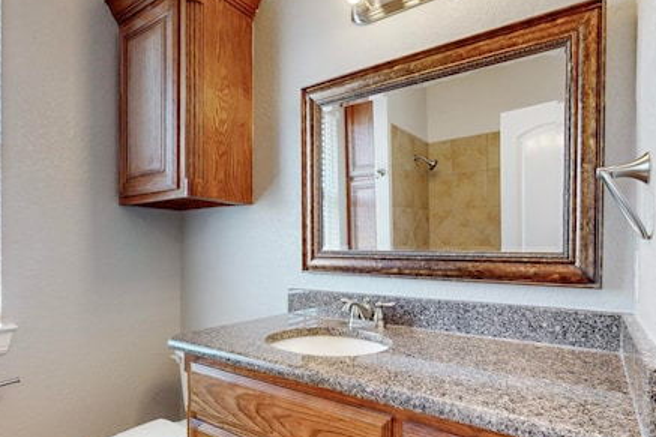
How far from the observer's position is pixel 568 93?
4.07 feet

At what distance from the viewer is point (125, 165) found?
1.80 m

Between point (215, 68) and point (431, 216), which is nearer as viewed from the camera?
point (431, 216)

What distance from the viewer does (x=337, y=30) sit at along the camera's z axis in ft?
5.50

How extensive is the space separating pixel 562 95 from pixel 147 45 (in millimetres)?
1545

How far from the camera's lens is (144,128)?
1.72m

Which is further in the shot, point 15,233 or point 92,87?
point 92,87

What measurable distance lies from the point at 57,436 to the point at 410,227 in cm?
169

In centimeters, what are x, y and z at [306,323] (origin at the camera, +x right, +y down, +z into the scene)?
(-8, 39, 147)

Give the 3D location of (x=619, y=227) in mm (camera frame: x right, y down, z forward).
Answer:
(745, 31, 1157)

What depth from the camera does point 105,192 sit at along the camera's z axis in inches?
71.7

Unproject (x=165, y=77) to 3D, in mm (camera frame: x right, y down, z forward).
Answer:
(-664, -566, 1634)

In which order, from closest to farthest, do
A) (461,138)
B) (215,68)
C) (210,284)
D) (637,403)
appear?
(637,403) → (461,138) → (215,68) → (210,284)

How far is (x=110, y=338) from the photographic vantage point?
1781 millimetres

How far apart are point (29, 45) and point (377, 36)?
1377 mm

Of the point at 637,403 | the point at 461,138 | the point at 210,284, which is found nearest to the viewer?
the point at 637,403

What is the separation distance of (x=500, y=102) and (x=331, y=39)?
705 mm

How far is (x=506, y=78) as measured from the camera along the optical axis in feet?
4.44

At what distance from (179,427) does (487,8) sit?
1833 mm

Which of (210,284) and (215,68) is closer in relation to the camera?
(215,68)

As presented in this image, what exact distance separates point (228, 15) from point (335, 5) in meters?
0.46

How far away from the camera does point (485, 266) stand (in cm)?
131

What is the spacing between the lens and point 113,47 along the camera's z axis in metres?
1.88
